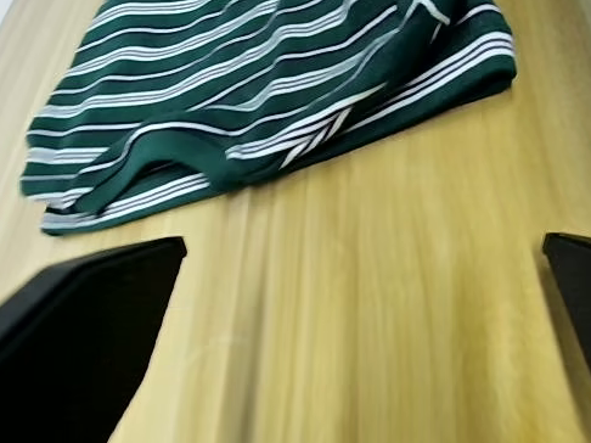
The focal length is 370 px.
Distance of the surface at x=63, y=128 from the lens? (Unit: millimetres) Use a full sentence.

In camera coordinates, the surface at x=63, y=128 has a depth of 271mm.

From this vantage point, how far off is the surface at x=517, y=244? (Unit: millimetres) Use a full sentence.

In camera coordinates, the surface at x=517, y=244 has a depth of 107mm.

Of the two, the surface at x=252, y=12 and the surface at x=345, y=248, which is closest to the camera? Use a full sentence.

Of the surface at x=345, y=248 and the surface at x=252, y=12, the one nearer the lens is the surface at x=345, y=248.

